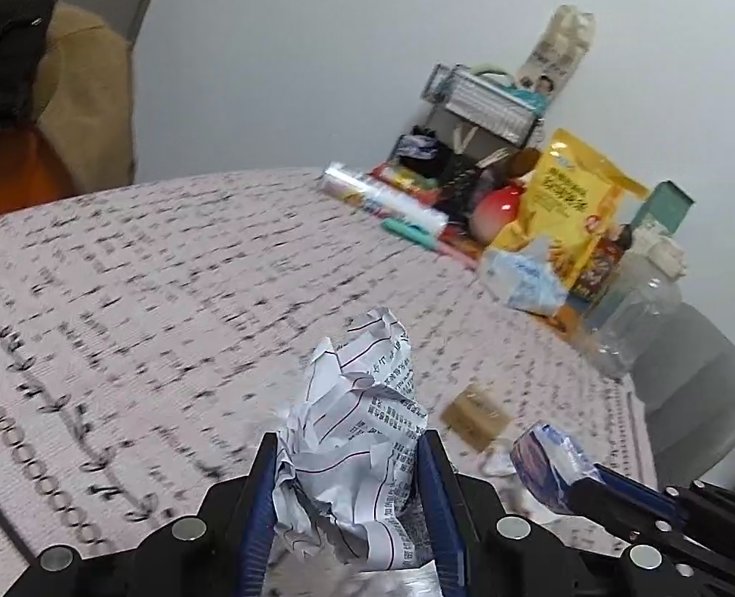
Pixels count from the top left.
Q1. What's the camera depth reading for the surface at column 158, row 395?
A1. Around 24.4 centimeters.

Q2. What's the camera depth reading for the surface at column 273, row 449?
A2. Around 10.4 centimeters.

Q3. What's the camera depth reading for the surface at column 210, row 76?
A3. Around 132.2 centimeters.

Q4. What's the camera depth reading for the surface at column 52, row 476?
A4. Around 16.8 centimeters.

